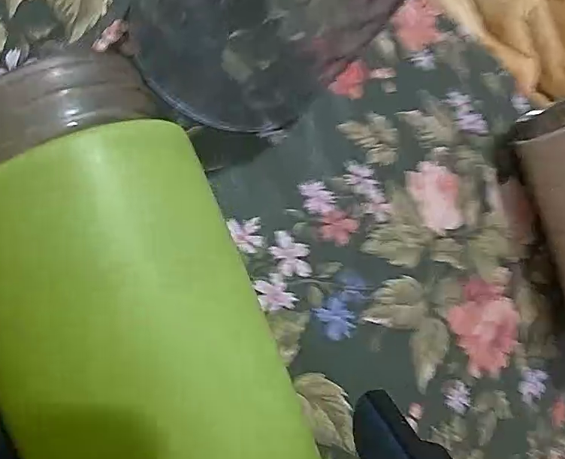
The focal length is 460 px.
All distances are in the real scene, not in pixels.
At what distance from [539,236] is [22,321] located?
0.887 ft

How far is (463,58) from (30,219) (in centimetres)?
25.0

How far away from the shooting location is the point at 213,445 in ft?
0.23

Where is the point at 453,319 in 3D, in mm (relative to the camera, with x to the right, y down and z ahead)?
(78, 38, 194)

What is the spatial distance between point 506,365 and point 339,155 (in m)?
0.14

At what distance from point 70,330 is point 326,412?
112 millimetres

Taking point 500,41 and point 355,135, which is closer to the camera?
point 355,135

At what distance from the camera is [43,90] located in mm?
70

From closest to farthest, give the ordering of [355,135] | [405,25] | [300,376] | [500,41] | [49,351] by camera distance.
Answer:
[49,351] → [300,376] → [355,135] → [405,25] → [500,41]

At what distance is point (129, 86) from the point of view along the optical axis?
0.08 metres

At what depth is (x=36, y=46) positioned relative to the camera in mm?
127

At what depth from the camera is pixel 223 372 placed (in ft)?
0.25

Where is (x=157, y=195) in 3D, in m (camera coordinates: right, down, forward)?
(-0.021, -0.006, 0.075)

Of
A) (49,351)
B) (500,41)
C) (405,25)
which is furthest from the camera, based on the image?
(500,41)

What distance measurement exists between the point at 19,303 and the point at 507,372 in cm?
22.7

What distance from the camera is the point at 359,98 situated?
0.19 m

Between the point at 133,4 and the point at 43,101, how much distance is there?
0.09 meters

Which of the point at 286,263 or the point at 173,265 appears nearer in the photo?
the point at 173,265

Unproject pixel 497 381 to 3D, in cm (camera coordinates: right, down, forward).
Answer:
(11.2, 7.2, 20.7)

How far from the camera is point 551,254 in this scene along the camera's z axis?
255 millimetres

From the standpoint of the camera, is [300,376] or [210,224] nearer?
[210,224]

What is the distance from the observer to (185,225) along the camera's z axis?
78 mm

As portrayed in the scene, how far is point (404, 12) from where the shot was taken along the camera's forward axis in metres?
0.22
